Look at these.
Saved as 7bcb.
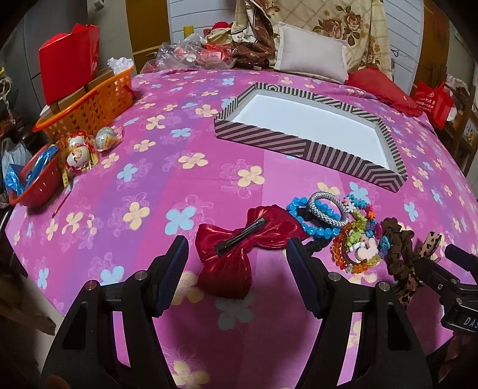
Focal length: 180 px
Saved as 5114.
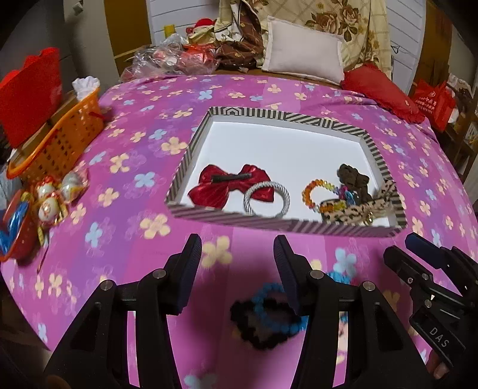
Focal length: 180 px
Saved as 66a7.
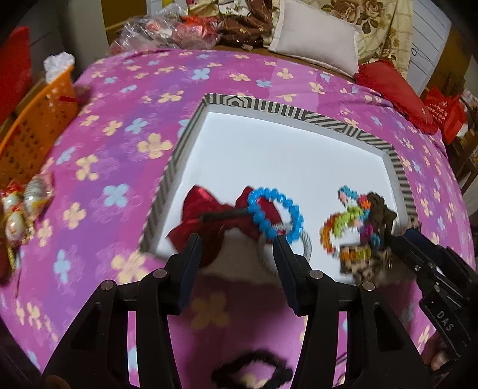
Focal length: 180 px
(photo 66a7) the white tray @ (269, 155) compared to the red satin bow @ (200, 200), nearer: red satin bow
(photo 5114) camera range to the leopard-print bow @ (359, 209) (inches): 8.4
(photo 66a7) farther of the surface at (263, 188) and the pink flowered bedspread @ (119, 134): pink flowered bedspread @ (119, 134)
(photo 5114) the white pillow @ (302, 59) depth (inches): 26.6
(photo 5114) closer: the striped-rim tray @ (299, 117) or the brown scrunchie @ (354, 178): brown scrunchie
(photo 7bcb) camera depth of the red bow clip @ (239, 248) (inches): 6.6
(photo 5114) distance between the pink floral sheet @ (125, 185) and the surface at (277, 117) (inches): 12.1
